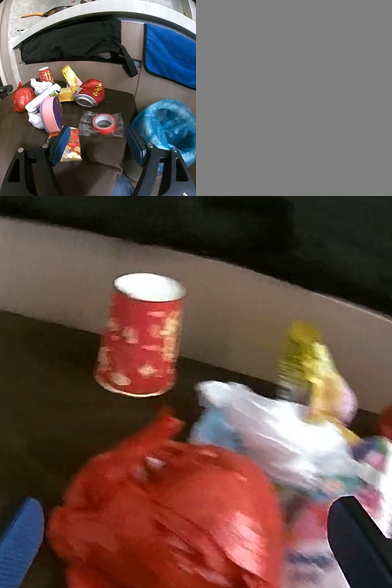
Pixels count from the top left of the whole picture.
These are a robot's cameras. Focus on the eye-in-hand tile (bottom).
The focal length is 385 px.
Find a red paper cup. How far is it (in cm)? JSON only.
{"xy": [143, 337], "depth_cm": 28.2}
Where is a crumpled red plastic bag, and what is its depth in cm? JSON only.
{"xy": [171, 531], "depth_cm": 14.0}
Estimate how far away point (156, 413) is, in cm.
29.7
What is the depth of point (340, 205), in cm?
26.6
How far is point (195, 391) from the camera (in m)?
0.33
